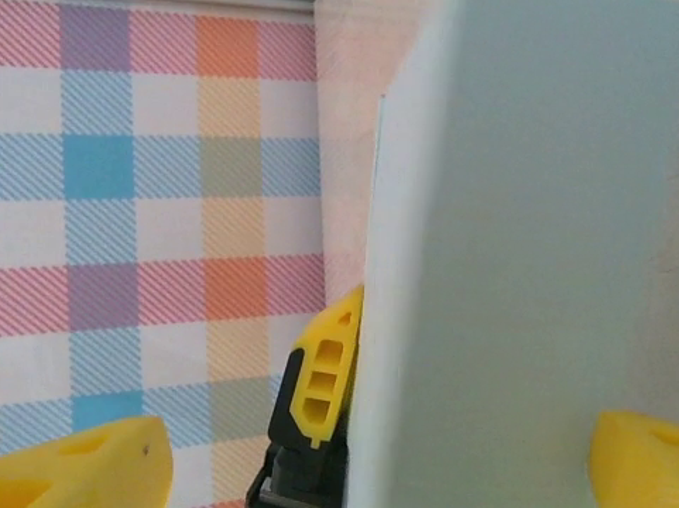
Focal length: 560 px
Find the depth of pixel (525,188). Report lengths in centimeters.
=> 8.9
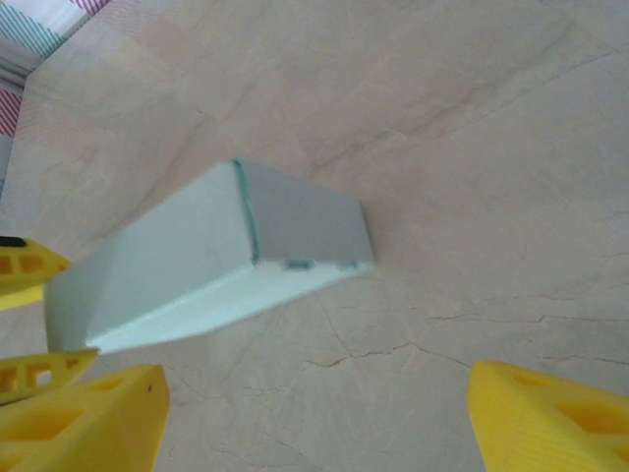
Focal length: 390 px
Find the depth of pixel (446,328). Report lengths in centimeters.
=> 18.8
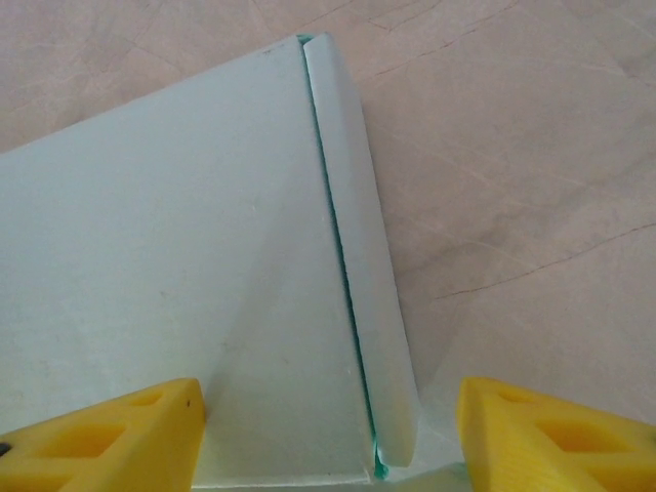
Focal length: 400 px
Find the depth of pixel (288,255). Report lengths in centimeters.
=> 9.0
